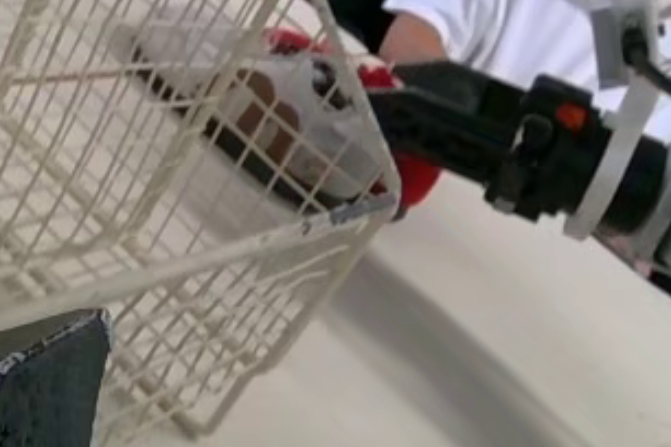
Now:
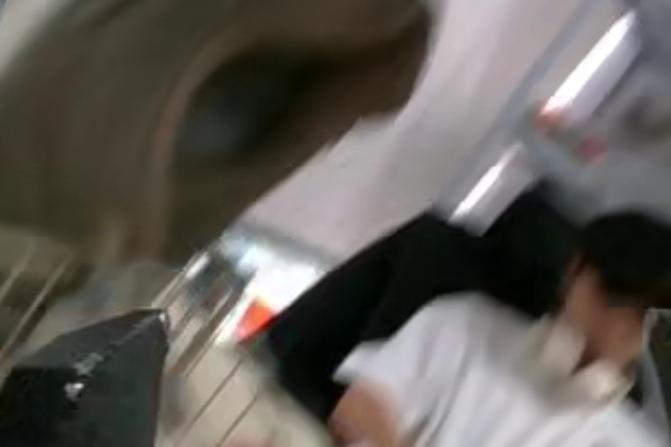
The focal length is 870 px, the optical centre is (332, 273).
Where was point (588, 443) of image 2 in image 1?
hidden
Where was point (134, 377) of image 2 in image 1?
on the gripper
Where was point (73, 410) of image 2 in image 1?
on the gripper
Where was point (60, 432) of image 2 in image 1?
on the gripper
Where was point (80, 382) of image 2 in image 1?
on the gripper
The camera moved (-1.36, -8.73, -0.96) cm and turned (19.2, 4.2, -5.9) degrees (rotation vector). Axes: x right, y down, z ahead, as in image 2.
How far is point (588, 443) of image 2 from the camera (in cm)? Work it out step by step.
Same point in image 1: hidden, so can't triangulate
Depth ≈ 121.0 cm
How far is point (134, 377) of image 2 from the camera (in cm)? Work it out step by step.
Same point in image 1: it moves with the camera, so can't triangulate
Depth ≈ 8.9 cm
